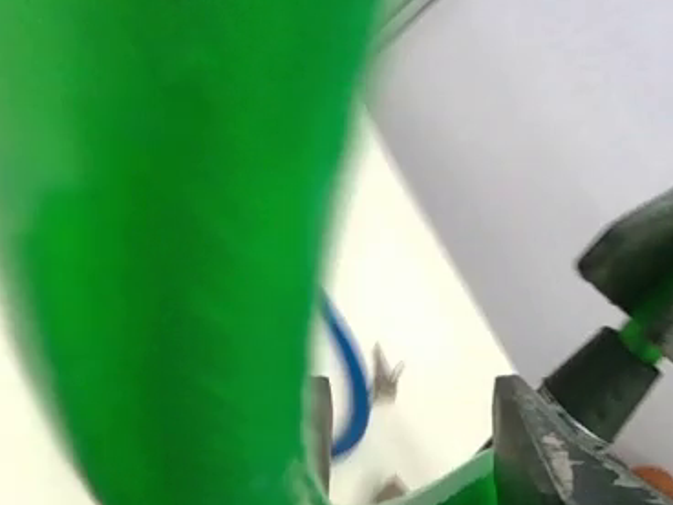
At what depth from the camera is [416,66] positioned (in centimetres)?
101.7

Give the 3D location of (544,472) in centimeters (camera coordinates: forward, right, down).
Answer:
(9.2, 2.5, 2.6)

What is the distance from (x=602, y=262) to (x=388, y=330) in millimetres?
527

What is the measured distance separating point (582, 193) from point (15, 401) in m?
0.676

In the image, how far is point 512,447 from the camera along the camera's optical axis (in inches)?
4.39

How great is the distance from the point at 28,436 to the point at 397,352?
13.77 inches

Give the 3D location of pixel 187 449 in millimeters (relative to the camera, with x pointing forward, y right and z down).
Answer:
(61, -11, 15)

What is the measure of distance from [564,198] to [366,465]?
1.570ft

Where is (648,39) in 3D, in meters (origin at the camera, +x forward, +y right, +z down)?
(0.848, 0.344, -0.235)

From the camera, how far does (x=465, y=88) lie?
3.197 feet

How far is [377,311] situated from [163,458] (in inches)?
24.55

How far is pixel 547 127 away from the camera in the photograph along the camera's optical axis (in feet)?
2.988

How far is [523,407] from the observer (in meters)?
0.116

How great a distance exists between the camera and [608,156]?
869 millimetres

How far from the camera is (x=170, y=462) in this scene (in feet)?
0.201

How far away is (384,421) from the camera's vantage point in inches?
23.04

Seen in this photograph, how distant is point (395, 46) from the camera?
3.400ft
